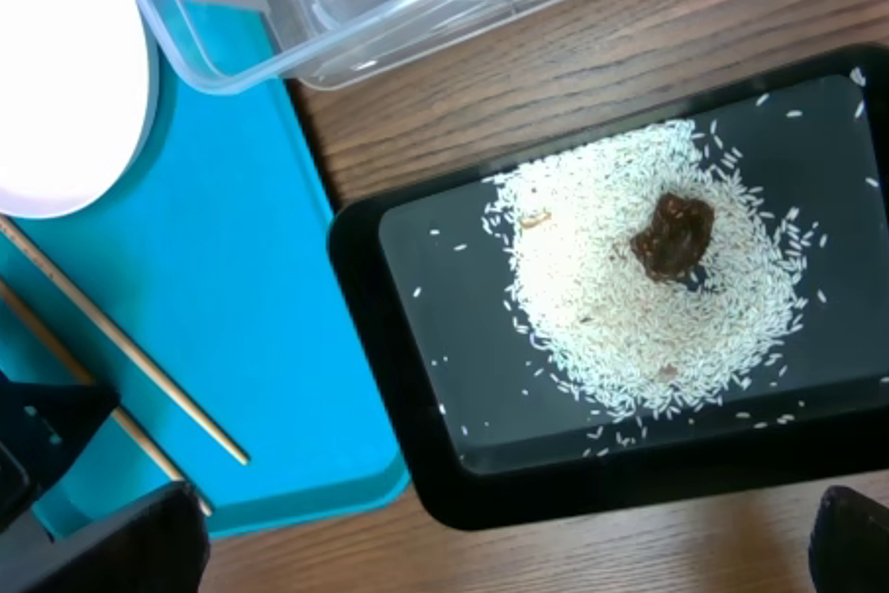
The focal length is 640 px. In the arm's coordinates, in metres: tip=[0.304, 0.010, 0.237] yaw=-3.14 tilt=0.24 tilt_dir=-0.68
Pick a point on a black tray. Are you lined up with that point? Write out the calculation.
Black tray: pixel (878, 405)
Where the gripper would land: (595, 226)
Offset right in the picture: about 0.146 m
Offset up in the picture: about -0.084 m
Picture right, in the arm's axes = (cos(yaw), sin(yaw)) = (cos(-3.14), sin(-3.14)) = (-1.000, -0.002)
Picture up, in the arm's axes = (-sin(yaw), cos(yaw)) = (0.002, -1.000)
Move = offset right * picture right + offset up * picture up = 0.146 * (-1.000, -0.002) + (-0.084) * (0.002, -1.000) = (-0.146, 0.084) m
Target = tip + move = (0.304, 0.010) + (-0.146, 0.084) = (0.158, 0.094) m
Distance to move = sqrt((-0.146)^2 + 0.084^2) = 0.168 m
Lined up (within 0.02 m)? 0.168 >= 0.02, so no
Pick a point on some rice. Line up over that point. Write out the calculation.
Rice: pixel (625, 326)
Where the gripper would land: (595, 226)
Offset right in the picture: about 0.018 m
Offset up in the picture: about -0.052 m
Picture right, in the arm's axes = (cos(yaw), sin(yaw)) = (cos(-3.14), sin(-3.14)) = (-1.000, -0.002)
Picture up, in the arm's axes = (-sin(yaw), cos(yaw)) = (0.002, -1.000)
Move = offset right * picture right + offset up * picture up = 0.018 * (-1.000, -0.002) + (-0.052) * (0.002, -1.000) = (-0.018, 0.052) m
Target = tip + move = (0.304, 0.010) + (-0.018, 0.052) = (0.286, 0.062) m
Distance to move = sqrt((-0.018)^2 + 0.052^2) = 0.055 m
Lined up to begin with (within 0.02 m)? 0.055 >= 0.02, so no
